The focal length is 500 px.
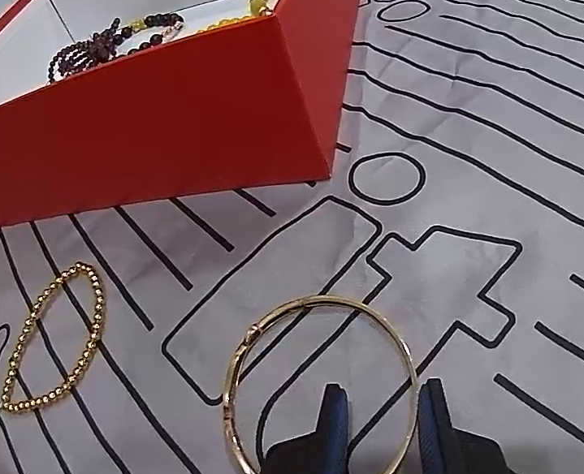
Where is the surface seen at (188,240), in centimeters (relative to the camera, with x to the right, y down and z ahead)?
(-3.7, 0.1, 17.8)

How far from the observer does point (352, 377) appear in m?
0.131

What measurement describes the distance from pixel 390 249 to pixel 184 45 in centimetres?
8.6

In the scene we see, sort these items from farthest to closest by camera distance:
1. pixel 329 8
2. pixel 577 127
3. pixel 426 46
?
pixel 426 46 > pixel 329 8 > pixel 577 127

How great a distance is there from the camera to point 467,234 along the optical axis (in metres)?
0.144

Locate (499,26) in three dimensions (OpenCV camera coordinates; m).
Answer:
(0.091, -0.099, 0.202)

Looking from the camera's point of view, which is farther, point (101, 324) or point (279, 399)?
point (101, 324)

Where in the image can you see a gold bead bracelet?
[56, 341]

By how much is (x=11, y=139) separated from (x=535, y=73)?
208 millimetres

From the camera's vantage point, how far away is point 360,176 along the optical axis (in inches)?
6.70

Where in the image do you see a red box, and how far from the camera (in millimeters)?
(155, 121), 161 millimeters

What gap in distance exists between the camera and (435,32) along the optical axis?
21.1 centimetres

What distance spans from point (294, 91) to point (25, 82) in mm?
251

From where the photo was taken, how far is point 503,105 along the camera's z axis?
0.171 metres

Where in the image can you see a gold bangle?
(317, 381)

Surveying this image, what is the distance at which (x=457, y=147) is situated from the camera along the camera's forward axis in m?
0.165

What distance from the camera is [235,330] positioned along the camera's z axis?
15.0 centimetres

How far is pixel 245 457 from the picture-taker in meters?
0.127

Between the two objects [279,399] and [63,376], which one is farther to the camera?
[63,376]

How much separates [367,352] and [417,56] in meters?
0.135
